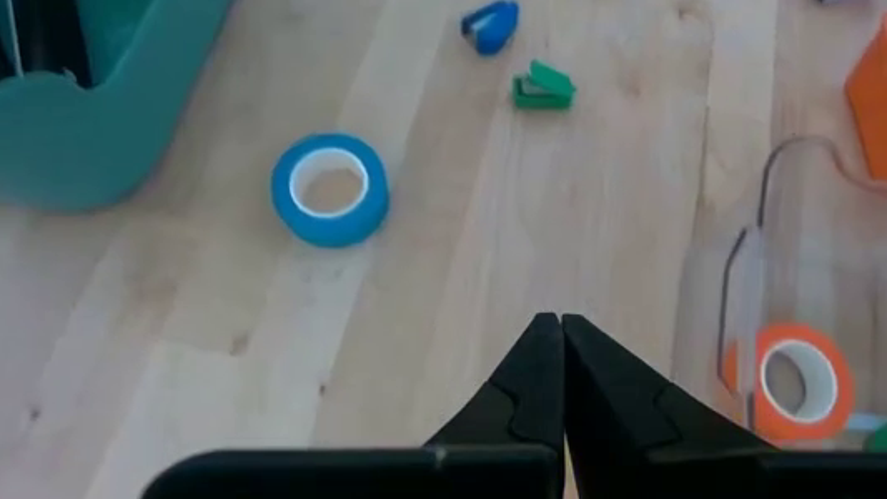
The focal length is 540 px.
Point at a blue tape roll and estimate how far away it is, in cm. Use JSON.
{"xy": [330, 150], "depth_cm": 30.4}
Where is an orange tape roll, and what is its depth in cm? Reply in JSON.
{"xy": [814, 423], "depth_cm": 27.8}
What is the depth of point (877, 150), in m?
0.356
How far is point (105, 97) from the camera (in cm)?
24.6
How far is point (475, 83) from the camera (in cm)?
35.7
